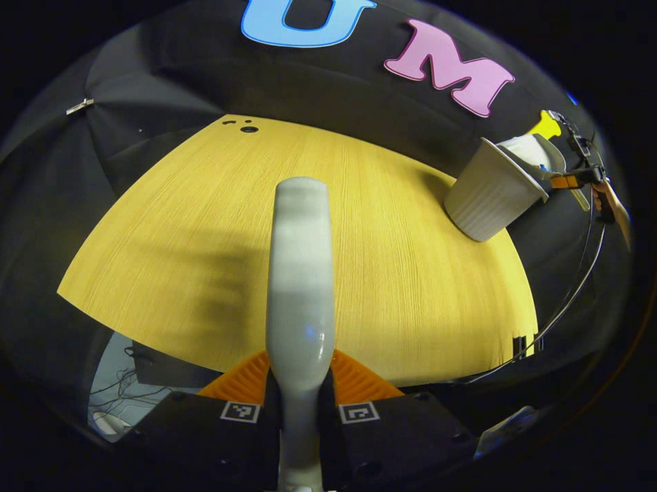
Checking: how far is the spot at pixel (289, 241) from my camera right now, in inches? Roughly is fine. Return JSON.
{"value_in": 5}
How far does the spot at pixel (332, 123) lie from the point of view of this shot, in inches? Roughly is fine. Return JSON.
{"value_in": 23}
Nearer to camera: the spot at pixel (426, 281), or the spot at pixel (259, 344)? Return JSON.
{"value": "spot at pixel (259, 344)"}
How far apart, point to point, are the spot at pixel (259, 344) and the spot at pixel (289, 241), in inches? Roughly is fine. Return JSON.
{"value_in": 7}
